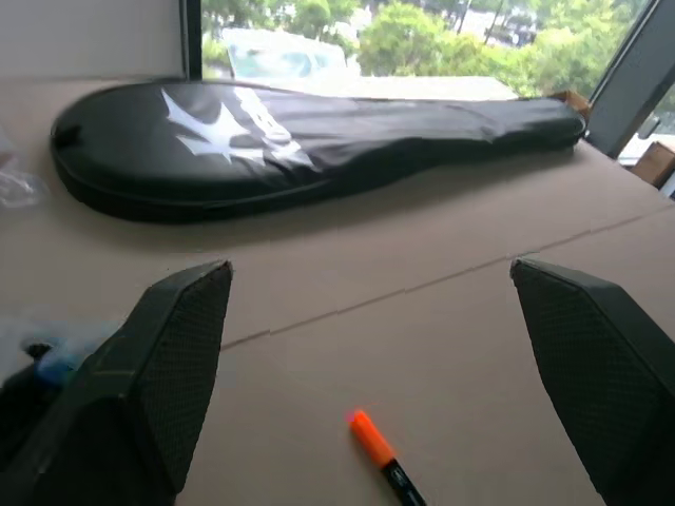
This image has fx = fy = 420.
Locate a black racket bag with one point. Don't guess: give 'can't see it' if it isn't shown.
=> (306, 131)
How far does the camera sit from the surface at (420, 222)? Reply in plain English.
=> That's 45.5 cm.
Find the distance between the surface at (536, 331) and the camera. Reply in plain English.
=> 9.2 cm or so.
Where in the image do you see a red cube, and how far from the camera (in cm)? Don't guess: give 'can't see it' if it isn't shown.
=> can't see it
